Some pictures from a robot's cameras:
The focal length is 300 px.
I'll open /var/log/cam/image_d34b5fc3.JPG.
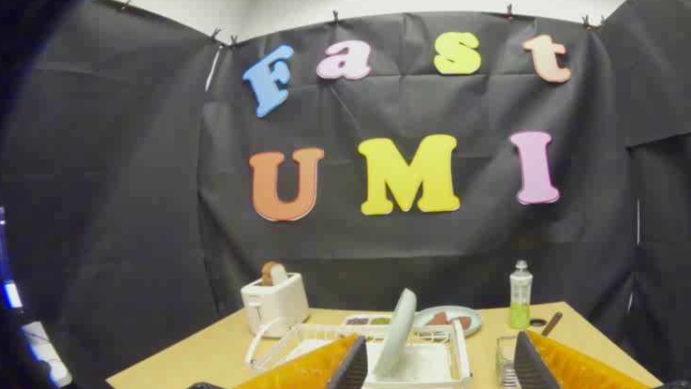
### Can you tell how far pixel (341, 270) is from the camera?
about 42.4 inches

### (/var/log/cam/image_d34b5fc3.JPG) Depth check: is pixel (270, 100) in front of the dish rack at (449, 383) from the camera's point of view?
nope

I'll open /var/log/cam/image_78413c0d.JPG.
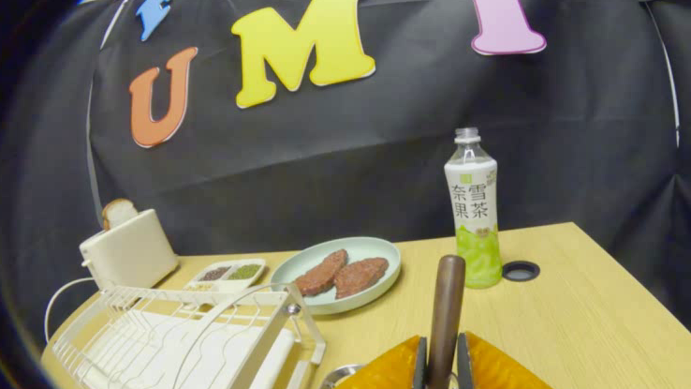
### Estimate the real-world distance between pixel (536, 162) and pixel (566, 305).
about 15.9 inches

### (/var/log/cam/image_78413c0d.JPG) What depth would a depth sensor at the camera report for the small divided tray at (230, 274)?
about 21.0 inches

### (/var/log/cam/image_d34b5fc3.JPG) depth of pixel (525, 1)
about 38.7 inches

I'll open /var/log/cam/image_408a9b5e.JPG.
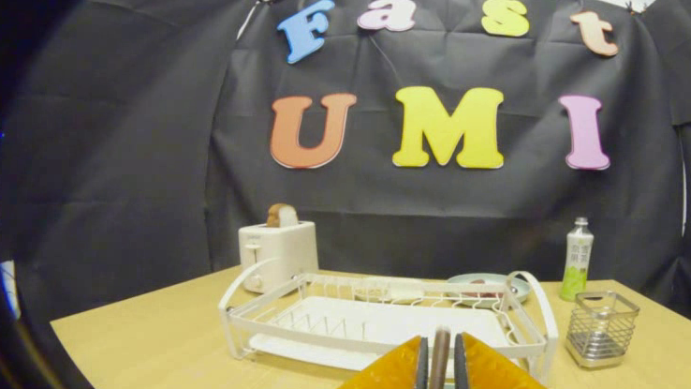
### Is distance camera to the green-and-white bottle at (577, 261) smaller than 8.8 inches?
nope

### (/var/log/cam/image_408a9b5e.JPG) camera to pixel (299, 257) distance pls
about 27.3 inches

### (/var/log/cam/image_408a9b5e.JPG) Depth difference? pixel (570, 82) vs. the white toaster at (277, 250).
about 5.9 inches

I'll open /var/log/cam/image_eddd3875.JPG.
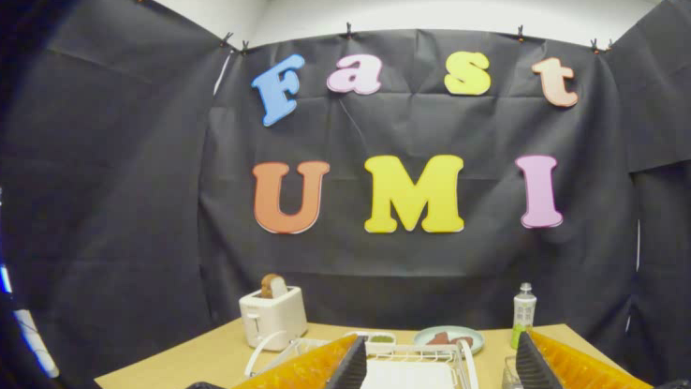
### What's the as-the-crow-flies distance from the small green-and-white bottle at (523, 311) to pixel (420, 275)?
about 16.2 inches

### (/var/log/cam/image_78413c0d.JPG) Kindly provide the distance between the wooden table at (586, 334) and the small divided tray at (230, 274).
about 22.2 inches

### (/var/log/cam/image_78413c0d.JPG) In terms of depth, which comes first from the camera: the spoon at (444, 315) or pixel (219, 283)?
the spoon at (444, 315)

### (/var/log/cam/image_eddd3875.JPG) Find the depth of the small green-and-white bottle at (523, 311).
about 24.2 inches

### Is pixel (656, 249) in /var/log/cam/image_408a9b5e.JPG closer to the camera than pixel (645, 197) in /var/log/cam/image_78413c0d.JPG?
nope

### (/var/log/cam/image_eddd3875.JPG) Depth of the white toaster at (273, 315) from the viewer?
about 28.0 inches

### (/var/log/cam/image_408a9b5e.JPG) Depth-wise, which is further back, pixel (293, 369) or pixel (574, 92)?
pixel (574, 92)

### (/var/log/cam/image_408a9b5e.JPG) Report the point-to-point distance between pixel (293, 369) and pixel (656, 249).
about 45.4 inches

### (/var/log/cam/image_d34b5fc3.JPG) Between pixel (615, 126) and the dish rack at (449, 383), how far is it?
about 48.3 inches

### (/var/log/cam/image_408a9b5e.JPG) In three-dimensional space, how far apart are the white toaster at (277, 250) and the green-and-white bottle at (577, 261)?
about 25.4 inches

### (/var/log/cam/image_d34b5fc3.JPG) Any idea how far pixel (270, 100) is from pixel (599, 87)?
about 54.8 inches

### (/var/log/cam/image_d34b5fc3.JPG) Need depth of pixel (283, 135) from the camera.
about 46.3 inches

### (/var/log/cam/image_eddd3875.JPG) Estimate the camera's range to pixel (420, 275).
about 38.6 inches

